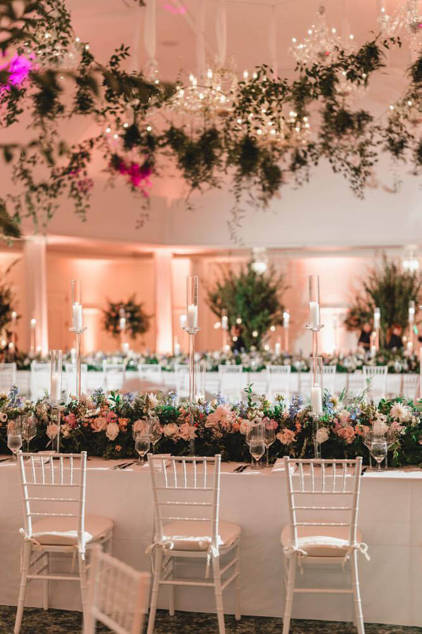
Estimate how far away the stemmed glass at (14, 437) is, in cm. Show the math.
Edge pixels: (14, 419), (14, 457)
True size ≈ 23.2 cm
Size in the image = 457 - 419 = 38 px
Focal length ≈ 760 px
Depth = focal length × true size / size in the image = 760 × 23.2 / 38 = 464.0 cm
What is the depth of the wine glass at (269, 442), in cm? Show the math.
Edge pixels: (267, 421), (267, 465)
True size ≈ 26.0 cm
Size in the image = 465 - 421 = 44 px
Depth = focal length × true size / size in the image = 760 × 26.0 / 44 = 449.1 cm
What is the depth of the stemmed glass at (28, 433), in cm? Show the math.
Edge pixels: (29, 414), (28, 451)
True size ≈ 23.1 cm
Size in the image = √((29 - 28)² + (451 - 414)²) = 37 px
Depth = focal length × true size / size in the image = 760 × 23.1 / 37 = 474.5 cm
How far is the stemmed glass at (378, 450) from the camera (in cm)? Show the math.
Edge pixels: (379, 436), (379, 469)
True size ≈ 18.6 cm
Size in the image = 469 - 436 = 33 px
Depth = focal length × true size / size in the image = 760 × 18.6 / 33 = 428.4 cm
